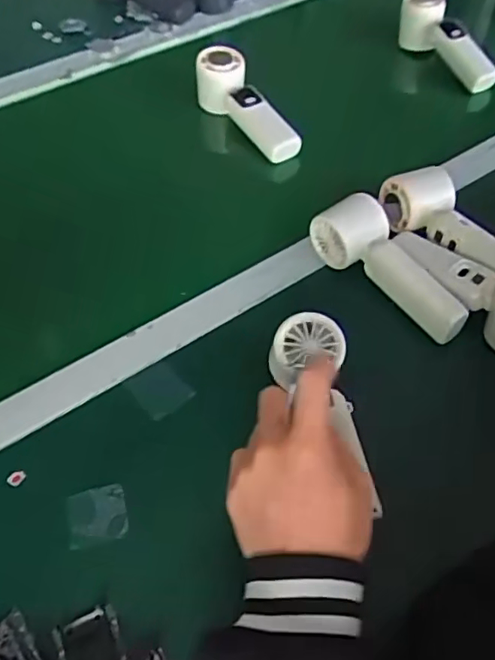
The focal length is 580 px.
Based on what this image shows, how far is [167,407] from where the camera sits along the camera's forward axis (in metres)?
0.47

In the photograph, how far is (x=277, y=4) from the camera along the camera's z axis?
903 millimetres

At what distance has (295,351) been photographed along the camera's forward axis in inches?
17.42

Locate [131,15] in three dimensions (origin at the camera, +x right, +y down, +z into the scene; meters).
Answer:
(-0.162, -0.441, 0.862)

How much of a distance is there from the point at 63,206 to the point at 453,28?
0.59m

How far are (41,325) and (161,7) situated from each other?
0.52 meters

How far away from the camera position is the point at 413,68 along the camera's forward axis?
0.83 meters

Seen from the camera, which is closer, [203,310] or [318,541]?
[318,541]

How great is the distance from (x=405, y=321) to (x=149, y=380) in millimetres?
232

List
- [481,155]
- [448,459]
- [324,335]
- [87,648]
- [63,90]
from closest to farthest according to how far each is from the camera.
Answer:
[87,648], [324,335], [448,459], [481,155], [63,90]

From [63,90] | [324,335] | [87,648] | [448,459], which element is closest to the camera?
[87,648]

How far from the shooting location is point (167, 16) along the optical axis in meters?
0.85

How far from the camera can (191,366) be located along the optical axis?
49.2 cm

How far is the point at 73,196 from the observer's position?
0.90 m

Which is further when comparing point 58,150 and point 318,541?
point 58,150

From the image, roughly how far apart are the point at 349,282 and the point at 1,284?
0.62 metres

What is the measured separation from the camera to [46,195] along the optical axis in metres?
0.88

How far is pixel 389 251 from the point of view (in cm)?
52.7

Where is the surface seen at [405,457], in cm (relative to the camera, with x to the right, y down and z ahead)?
(13.9, 11.3, 50.1)

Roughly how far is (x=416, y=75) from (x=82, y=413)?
2.230 feet

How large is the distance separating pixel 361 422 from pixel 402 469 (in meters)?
0.06

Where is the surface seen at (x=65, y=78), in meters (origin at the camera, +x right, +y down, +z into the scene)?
(-0.228, -0.315, 0.768)

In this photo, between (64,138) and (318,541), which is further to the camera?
(64,138)
